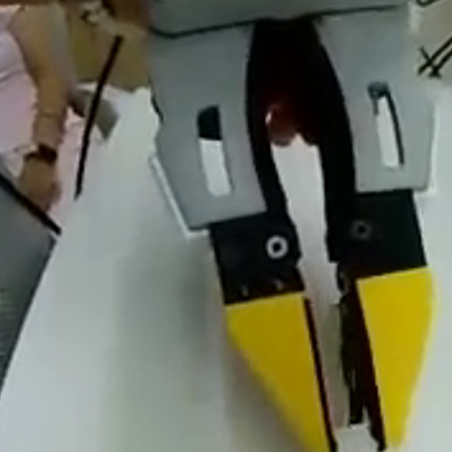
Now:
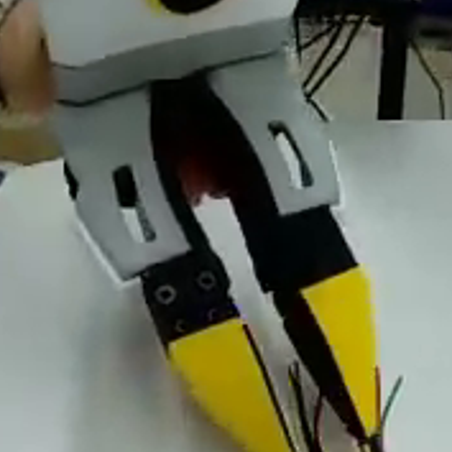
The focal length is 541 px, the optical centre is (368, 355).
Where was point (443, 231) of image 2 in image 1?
out of view
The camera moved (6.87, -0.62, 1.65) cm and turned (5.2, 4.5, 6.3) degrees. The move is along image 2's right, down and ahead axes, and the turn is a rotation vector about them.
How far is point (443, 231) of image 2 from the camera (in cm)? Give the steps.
Match in image 1: out of view, so can't triangulate
Depth by eye ≈ 33.9 cm
